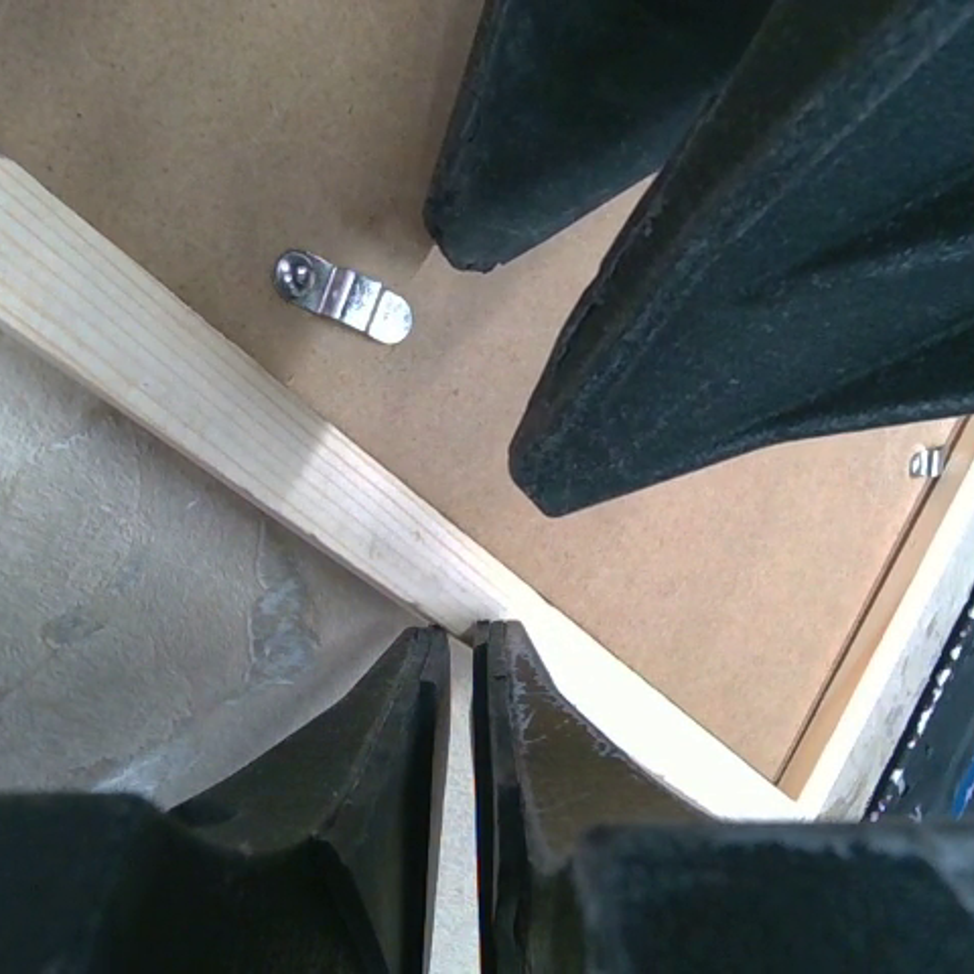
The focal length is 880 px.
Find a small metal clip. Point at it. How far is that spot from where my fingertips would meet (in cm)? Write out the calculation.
Where the fingertips would meet: at (464, 643), depth ~ 14.8 cm
Small metal clip: at (343, 295), depth ~ 12.7 cm
Ahead = object depth - fingertip depth = 12.7 - 14.8 = -2.1 cm
Right of the fingertips ~ -1.6 cm
Down from the fingertips ~ -5.4 cm
Total distance = sqrt(ahead**2 + right**2 + down**2) = sqrt((-2.1)**2 + (-1.6)**2 + (-5.4)**2) = 6.0 cm
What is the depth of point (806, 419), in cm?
9.2
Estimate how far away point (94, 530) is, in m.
0.123
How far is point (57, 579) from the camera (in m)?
0.121
